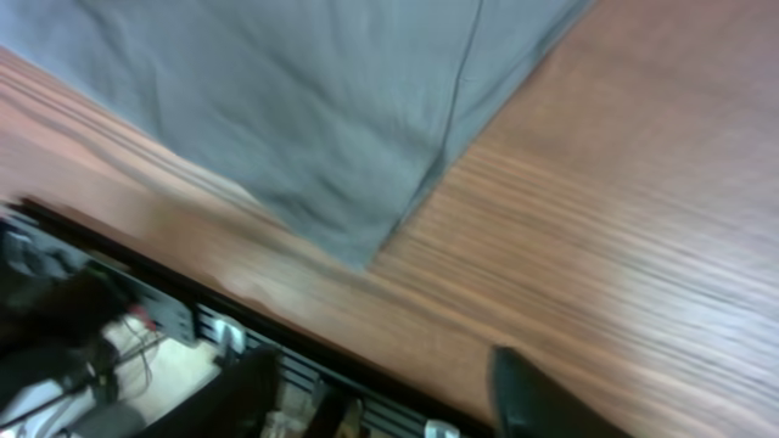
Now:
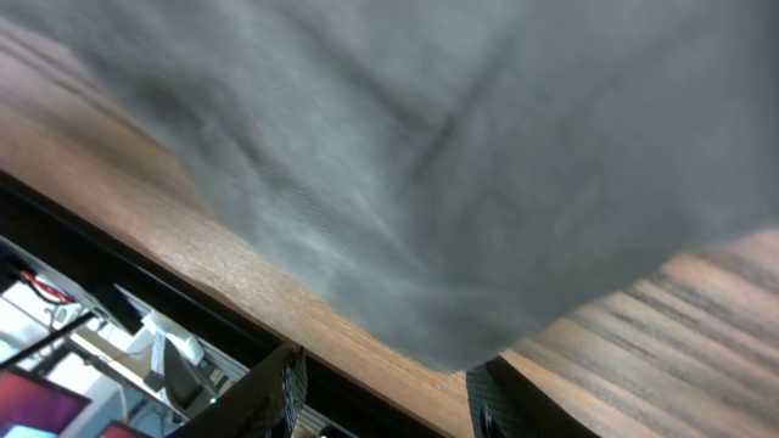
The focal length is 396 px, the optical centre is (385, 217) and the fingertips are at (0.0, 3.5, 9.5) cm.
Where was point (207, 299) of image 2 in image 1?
[251, 311]
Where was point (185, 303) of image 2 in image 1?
[239, 314]
